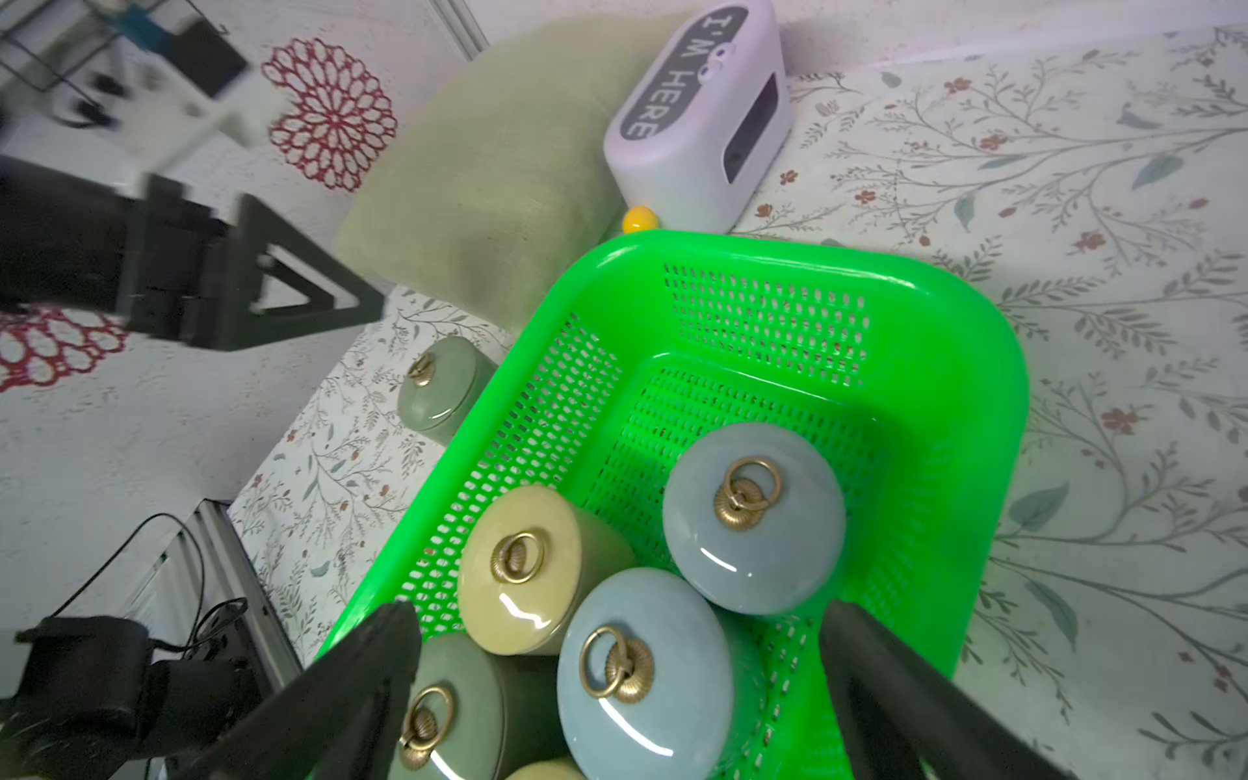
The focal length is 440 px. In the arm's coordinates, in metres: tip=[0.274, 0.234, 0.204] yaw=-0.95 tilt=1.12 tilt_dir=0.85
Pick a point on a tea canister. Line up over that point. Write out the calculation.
Tea canister: at (751, 496)
Going straight down, the gripper lands at: (741, 667)
Error right in the image ~ 0.018 m
Error up in the image ~ 0.057 m
Image right, in the arm's axes = (cos(yaw), sin(yaw)) = (cos(-0.95), sin(-0.95)) = (0.582, -0.813)
Image up, in the arm's axes = (-sin(yaw), cos(yaw)) = (0.813, 0.582)
Move = error right * image right + error up * image up = 0.018 * (0.582, -0.813) + 0.057 * (0.813, 0.582) = (0.057, 0.019) m
Goal = tip + move = (0.274, 0.234) + (0.057, 0.019) = (0.331, 0.253) m
Length of the move = sqrt(0.057**2 + 0.019**2) = 0.060 m
Lined up to begin with (within 0.02 m)? 0.060 >= 0.02, so no
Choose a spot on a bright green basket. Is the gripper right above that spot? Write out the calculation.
Bright green basket: at (691, 334)
Going straight down, the gripper lands at: (741, 667)
Error right in the image ~ -0.018 m
Error up in the image ~ 0.211 m
Image right, in the arm's axes = (cos(yaw), sin(yaw)) = (cos(-0.95), sin(-0.95)) = (0.582, -0.813)
Image up, in the arm's axes = (-sin(yaw), cos(yaw)) = (0.813, 0.582)
Move = error right * image right + error up * image up = -0.018 * (0.582, -0.813) + 0.211 * (0.813, 0.582) = (0.161, 0.137) m
Goal = tip + move = (0.274, 0.234) + (0.161, 0.137) = (0.435, 0.371) m
Length of the move = sqrt(0.161**2 + 0.137**2) = 0.211 m
Lined up (within 0.02 m)? 0.211 >= 0.02, so no
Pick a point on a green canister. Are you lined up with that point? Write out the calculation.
Green canister: at (448, 375)
Going straight down, the gripper lands at: (741, 667)
Error right in the image ~ -0.199 m
Error up in the image ~ 0.188 m
Image right, in the arm's axes = (cos(yaw), sin(yaw)) = (cos(-0.95), sin(-0.95)) = (0.582, -0.813)
Image up, in the arm's axes = (-sin(yaw), cos(yaw)) = (0.813, 0.582)
Move = error right * image right + error up * image up = -0.199 * (0.582, -0.813) + 0.188 * (0.813, 0.582) = (0.037, 0.271) m
Goal = tip + move = (0.274, 0.234) + (0.037, 0.271) = (0.311, 0.505) m
Length of the move = sqrt(0.037**2 + 0.271**2) = 0.274 m
Lined up (within 0.02 m)? 0.274 >= 0.02, so no
